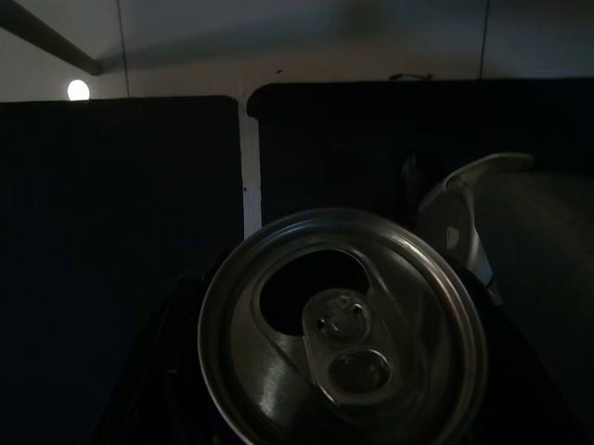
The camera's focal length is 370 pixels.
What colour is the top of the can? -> The top of the can is silver.
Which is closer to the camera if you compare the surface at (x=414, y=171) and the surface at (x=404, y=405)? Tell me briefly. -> The surface at (x=404, y=405), I think.
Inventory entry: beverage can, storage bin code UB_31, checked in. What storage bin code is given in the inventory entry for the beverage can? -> The storage bin code is UB_31.
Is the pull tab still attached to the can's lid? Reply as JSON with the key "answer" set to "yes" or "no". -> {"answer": "yes"}
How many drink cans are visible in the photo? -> There is one drink can.
